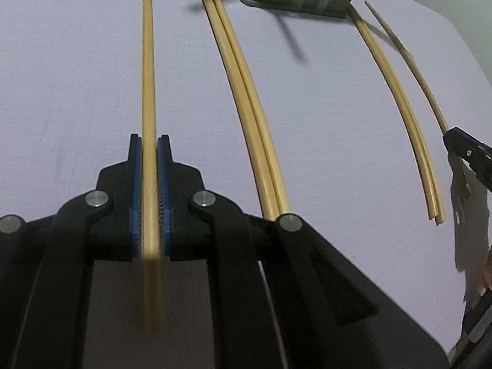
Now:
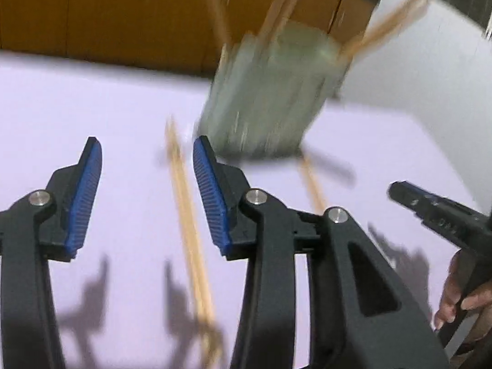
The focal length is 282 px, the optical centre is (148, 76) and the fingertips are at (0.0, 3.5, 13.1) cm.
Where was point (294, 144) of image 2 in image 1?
[346, 4]
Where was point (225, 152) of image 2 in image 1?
[270, 2]
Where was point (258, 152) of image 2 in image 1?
[307, 7]
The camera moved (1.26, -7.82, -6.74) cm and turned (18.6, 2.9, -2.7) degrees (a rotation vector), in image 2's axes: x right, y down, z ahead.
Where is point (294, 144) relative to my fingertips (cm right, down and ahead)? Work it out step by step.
Same point in image 1: (346, 4)
Lens distortion: too large to triangulate
Depth ≈ 31.1 cm
Right of the camera ≈ 18.2 cm
Down from the camera ≈ 8.5 cm
From the fingertips = (right, down, depth) - fingertips = (18.2, 8.5, 31.1) - (0.0, 3.5, 13.1) = (18.2, 5.0, 18.0) cm
Between the fingers? no
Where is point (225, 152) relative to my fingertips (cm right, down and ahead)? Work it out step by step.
Same point in image 1: (270, 2)
Lens distortion: too large to triangulate
Depth ≈ 29.8 cm
Right of the camera ≈ 8.6 cm
Down from the camera ≈ 8.5 cm
From the fingertips = (right, down, depth) - fingertips = (8.6, 8.5, 29.8) - (0.0, 3.5, 13.1) = (8.6, 5.0, 16.7) cm
Between the fingers? no
